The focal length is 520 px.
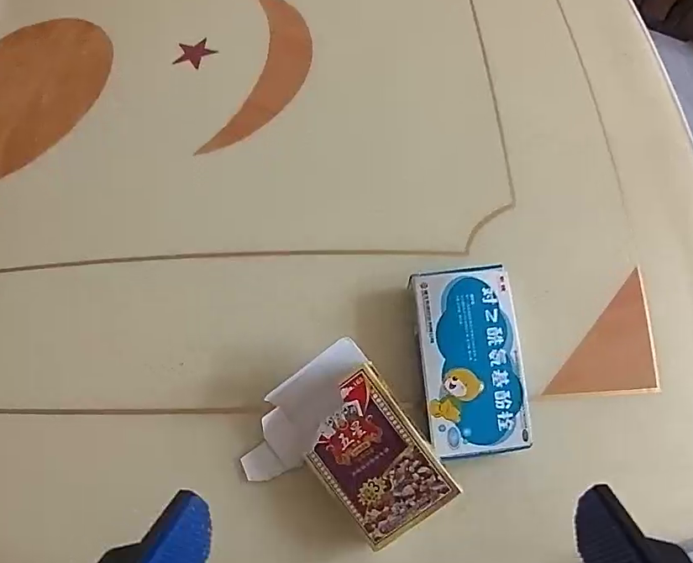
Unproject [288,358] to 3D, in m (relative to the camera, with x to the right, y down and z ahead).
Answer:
(-0.035, 0.046, 0.311)

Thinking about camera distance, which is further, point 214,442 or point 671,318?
point 671,318

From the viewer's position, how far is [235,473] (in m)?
0.284

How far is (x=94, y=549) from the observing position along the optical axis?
10.25 inches

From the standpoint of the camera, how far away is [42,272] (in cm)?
32.0

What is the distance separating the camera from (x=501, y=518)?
0.284 m

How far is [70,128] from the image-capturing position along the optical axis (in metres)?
0.362

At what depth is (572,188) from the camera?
371mm

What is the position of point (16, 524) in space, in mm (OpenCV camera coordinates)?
(-222, 146, 260)

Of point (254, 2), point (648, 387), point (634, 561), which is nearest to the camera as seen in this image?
point (634, 561)

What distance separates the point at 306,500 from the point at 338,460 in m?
0.040

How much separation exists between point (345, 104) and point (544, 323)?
0.217 meters

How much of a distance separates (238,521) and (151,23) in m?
0.416

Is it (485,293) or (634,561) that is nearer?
(634,561)

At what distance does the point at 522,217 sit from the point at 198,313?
0.232 meters

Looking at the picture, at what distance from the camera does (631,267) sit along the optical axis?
0.352 meters

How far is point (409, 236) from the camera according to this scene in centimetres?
34.5

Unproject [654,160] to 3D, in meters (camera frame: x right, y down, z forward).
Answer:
(0.268, -0.118, 0.393)

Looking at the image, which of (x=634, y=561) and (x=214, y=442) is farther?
(x=214, y=442)

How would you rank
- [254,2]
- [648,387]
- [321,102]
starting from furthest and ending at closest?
[254,2] → [321,102] → [648,387]

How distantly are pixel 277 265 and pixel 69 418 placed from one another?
0.168 m

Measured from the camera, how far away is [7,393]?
0.949 feet

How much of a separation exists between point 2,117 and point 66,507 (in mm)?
329
